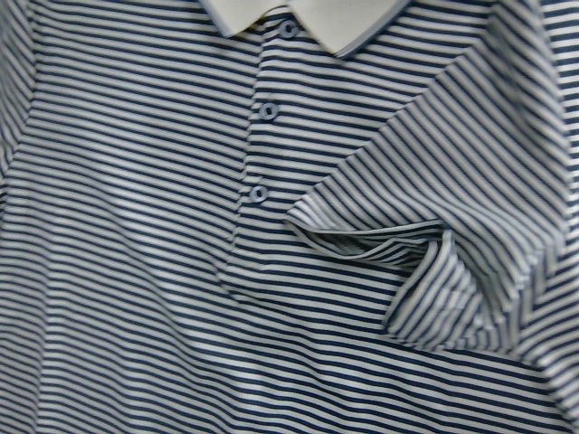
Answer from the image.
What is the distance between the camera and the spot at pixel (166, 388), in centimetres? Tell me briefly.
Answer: The spot at pixel (166, 388) sits 27.5 centimetres from the camera.
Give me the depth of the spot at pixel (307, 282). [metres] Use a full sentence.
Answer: From where the picture was taken, the spot at pixel (307, 282) is about 0.254 metres away.
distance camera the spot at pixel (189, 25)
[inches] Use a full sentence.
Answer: The distance from the camera to the spot at pixel (189, 25) is 10.4 inches.
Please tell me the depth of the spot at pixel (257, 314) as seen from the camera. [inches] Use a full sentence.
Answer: The camera sees the spot at pixel (257, 314) at a depth of 10.2 inches.
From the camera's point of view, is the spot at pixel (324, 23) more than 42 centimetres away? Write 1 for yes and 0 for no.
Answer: 0
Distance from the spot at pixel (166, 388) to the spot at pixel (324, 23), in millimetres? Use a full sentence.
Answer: The spot at pixel (166, 388) lies at a distance from the spot at pixel (324, 23) of about 250 millimetres.
